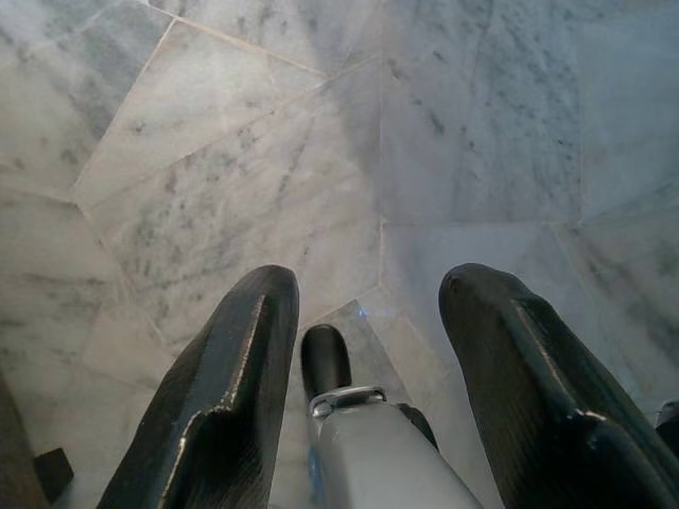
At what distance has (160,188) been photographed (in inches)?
25.71

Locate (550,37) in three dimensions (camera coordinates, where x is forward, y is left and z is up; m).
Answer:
(0.690, -0.332, 0.350)

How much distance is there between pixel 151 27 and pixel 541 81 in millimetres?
620

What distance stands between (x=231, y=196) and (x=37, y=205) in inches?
11.52

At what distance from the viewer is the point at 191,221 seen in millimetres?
654

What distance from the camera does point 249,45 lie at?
0.664 meters

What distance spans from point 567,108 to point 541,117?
1.79 inches

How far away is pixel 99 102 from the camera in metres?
0.650

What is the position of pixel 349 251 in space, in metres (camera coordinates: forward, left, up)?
(0.665, -0.008, 0.003)

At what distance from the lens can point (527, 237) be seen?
68.0 centimetres

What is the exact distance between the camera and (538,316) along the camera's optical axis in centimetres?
7.2

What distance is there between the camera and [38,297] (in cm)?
64.3

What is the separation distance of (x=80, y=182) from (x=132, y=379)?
30.8 cm

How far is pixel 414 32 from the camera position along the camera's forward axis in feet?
2.225

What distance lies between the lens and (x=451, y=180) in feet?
2.217

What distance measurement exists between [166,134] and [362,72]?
31.8 centimetres

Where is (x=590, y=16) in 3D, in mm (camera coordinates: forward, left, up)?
(696, -401, 388)

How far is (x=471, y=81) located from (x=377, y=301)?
0.381m
